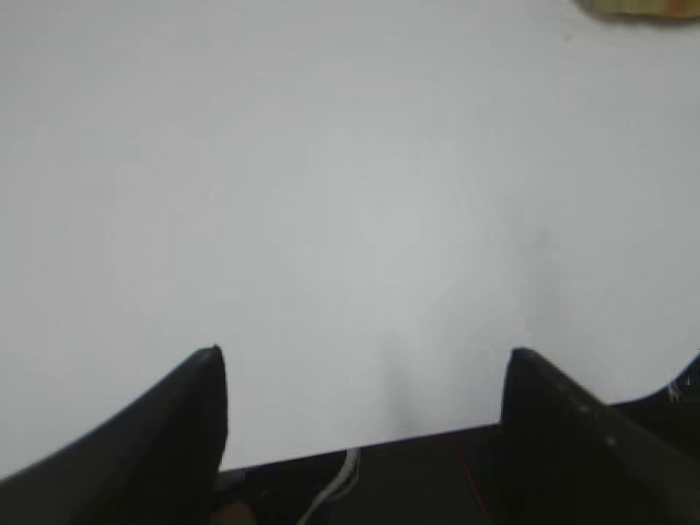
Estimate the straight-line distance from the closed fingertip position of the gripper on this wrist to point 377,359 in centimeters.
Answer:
18.2

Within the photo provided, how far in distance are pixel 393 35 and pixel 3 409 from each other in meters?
0.336

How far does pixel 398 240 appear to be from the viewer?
0.309 metres

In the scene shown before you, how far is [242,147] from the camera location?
1.110 feet

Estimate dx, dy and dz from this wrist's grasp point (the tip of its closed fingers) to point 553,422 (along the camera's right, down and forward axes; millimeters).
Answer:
(32, -2, -28)

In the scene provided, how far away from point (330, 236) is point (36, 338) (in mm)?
199

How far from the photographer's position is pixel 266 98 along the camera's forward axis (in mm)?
341

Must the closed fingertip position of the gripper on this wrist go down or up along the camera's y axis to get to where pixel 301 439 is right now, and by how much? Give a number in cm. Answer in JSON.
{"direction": "down", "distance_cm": 7.4}

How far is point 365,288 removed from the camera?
1.009 feet

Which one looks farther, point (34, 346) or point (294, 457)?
point (34, 346)

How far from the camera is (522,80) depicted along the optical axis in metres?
0.311

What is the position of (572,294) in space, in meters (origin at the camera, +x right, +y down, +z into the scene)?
(0.116, 0.025, 0.286)

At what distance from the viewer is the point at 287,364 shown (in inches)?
12.16

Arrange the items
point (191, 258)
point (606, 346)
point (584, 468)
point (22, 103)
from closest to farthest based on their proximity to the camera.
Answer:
point (584, 468) < point (606, 346) < point (191, 258) < point (22, 103)

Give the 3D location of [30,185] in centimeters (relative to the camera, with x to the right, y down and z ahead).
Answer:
(-21.7, -4.2, 36.4)

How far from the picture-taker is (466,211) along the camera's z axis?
304 mm

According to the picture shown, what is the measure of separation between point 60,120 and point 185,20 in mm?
109

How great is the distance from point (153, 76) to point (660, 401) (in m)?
0.355

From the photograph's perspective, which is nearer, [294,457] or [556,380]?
[556,380]

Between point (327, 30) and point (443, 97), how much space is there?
88 millimetres

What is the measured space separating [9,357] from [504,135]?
13.20 inches

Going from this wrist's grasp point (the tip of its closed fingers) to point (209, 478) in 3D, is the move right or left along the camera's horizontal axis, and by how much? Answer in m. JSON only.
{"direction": "left", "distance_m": 0.031}

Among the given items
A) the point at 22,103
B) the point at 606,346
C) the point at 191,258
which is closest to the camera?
the point at 606,346

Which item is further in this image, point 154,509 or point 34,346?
point 34,346

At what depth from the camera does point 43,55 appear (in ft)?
1.248

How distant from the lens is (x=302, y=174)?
12.89 inches

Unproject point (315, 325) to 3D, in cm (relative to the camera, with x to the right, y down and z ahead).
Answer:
(-2.2, 4.5, 31.0)
